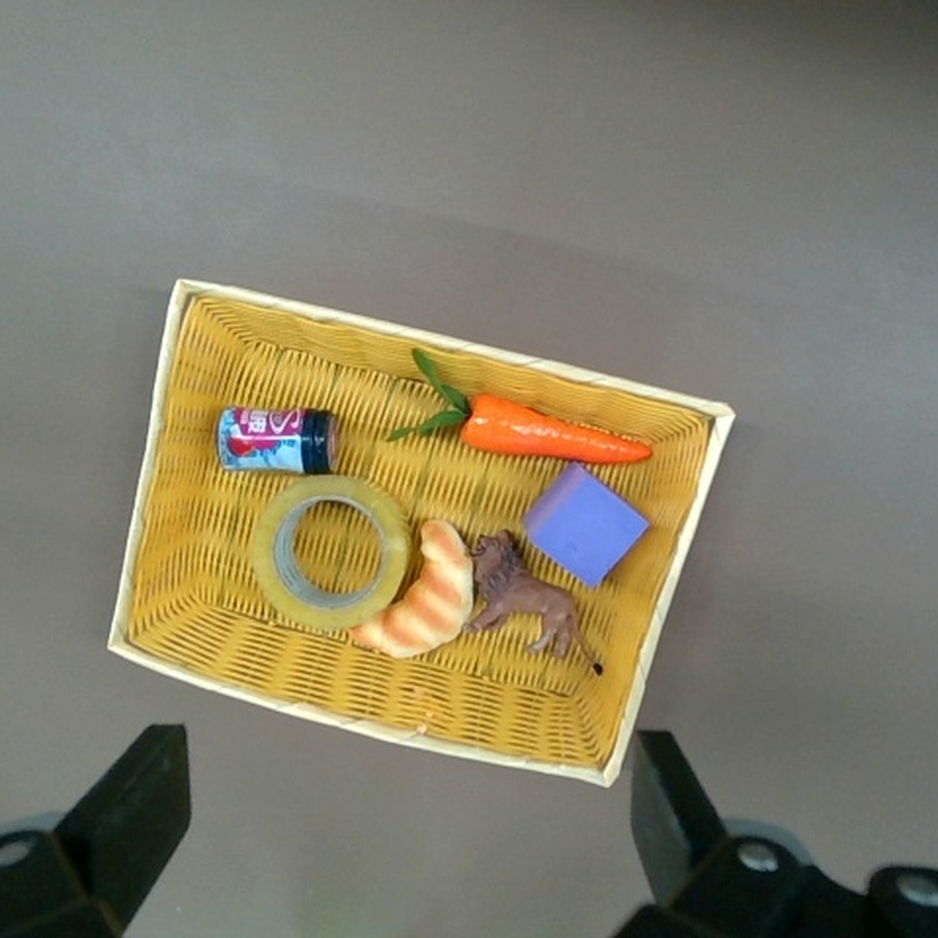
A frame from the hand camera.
1. gripper pushed 30 inches where it points... still short of the tape at column 331, row 552? Return JSON.
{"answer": false}
2. Along the approach direction, how far is the yellow basket at column 425, row 342 past the fingertips? (Unit: inches) Return JSON.
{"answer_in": 14.3}
3. Would you say the tape at column 331, row 552 is left or right of the gripper? Return JSON.
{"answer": "left"}
4. Where does the yellow basket at column 425, row 342 lie vertically with respect to the gripper's line of approach, according to the wrist camera? (Unit: inches) Return JSON. Use signs: + is up.
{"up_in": 4.2}
